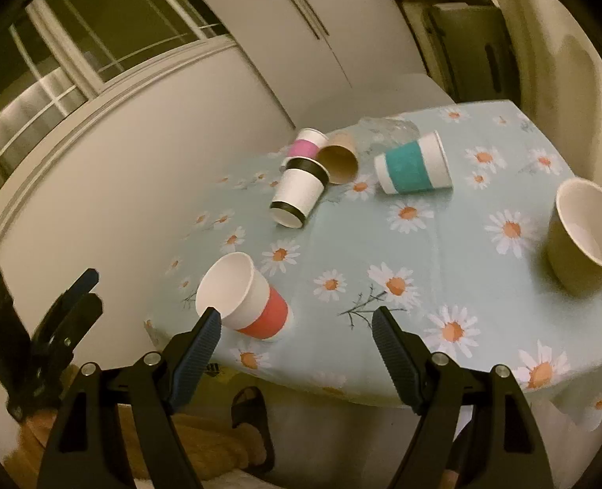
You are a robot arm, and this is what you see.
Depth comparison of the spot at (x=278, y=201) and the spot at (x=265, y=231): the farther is the spot at (x=265, y=231).
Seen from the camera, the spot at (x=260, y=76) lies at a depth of 138.0 centimetres.
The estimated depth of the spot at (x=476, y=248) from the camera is 20.3 centimetres.
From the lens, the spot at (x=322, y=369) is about 21.1 centimetres away.
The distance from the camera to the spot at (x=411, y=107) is 51.5 centimetres.
